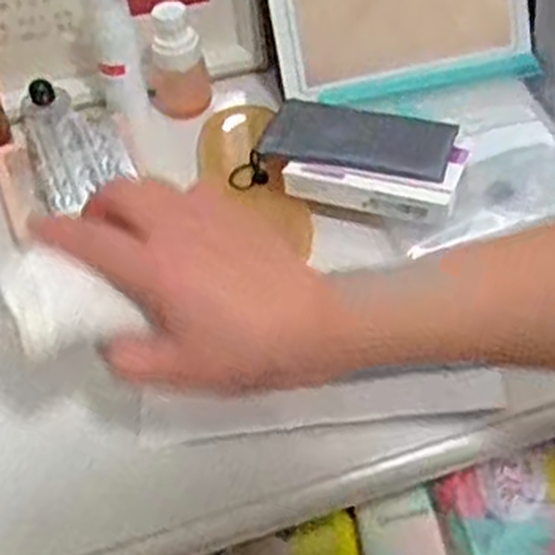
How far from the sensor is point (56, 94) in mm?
647

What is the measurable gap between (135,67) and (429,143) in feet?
0.697

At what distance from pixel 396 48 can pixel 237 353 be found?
1.141ft

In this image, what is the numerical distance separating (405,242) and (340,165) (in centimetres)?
6.4

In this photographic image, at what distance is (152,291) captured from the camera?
419 millimetres

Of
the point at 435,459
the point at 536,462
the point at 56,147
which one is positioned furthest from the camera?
the point at 56,147

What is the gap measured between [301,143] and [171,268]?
0.192 m

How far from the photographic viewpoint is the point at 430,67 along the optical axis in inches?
26.04

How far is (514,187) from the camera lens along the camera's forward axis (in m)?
0.580

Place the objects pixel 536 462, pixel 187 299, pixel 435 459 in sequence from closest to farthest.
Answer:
1. pixel 187 299
2. pixel 435 459
3. pixel 536 462

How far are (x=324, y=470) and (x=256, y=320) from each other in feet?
0.401

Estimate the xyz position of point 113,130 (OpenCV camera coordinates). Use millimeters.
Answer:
(-110, -99, 637)

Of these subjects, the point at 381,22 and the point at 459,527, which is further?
the point at 381,22

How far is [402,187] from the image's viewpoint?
1.807 feet

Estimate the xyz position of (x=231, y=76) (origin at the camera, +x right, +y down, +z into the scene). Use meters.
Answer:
(-0.034, -0.150, 0.695)

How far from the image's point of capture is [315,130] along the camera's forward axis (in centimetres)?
59.2

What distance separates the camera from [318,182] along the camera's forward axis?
1.866ft

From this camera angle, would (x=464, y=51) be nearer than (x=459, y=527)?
No

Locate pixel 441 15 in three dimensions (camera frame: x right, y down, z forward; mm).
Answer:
(117, -188, 650)

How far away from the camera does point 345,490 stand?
488 millimetres

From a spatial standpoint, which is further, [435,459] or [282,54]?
[282,54]

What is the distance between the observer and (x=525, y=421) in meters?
0.495

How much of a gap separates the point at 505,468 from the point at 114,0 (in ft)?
1.260
